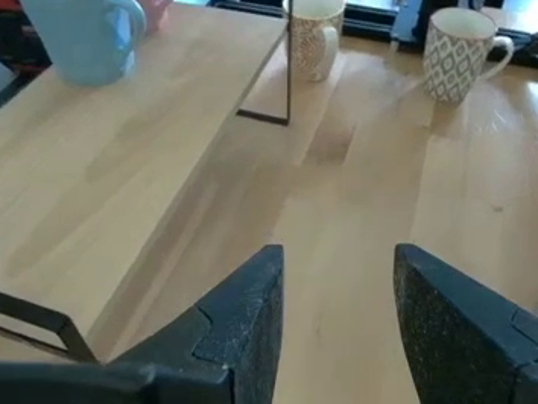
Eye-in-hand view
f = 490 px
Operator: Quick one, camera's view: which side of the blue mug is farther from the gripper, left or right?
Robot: left
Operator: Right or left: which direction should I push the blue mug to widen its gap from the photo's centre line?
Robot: left
